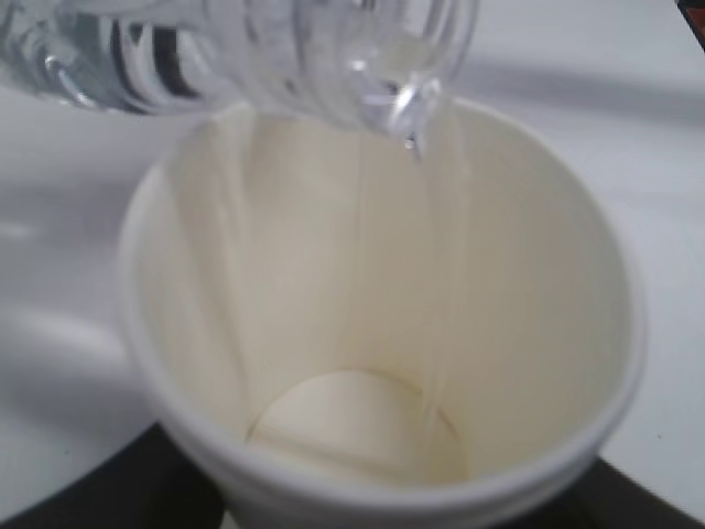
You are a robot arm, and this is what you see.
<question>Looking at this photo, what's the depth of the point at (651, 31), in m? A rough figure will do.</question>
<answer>About 0.44 m.</answer>
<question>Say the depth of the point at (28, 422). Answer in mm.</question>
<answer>About 167 mm.</answer>
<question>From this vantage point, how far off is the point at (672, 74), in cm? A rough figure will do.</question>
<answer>About 38 cm.</answer>
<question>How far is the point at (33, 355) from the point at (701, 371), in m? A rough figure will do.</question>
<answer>About 0.23 m.</answer>
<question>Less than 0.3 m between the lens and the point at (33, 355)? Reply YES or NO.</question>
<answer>YES.</answer>
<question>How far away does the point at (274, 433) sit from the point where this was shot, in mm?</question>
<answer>About 165 mm.</answer>
